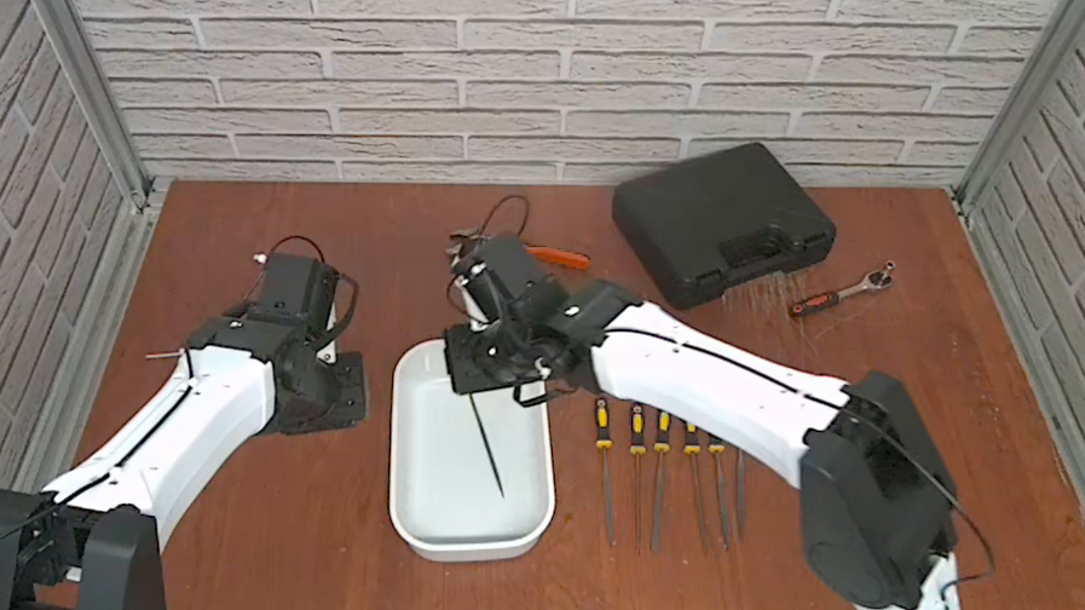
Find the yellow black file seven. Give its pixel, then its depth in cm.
(602, 414), 99.3 cm
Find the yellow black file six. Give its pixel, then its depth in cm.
(638, 435), 98.3 cm
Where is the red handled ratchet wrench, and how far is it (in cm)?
(818, 303), 109.8 cm
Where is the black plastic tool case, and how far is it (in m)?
(703, 226), 1.127 m
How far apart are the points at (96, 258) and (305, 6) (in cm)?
45.1
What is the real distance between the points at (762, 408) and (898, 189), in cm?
79.8
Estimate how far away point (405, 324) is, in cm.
108.6
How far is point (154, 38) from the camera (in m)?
1.086
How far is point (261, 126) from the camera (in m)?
1.195
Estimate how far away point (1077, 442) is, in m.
1.046
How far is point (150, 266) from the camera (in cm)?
114.2
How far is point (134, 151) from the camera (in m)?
1.216
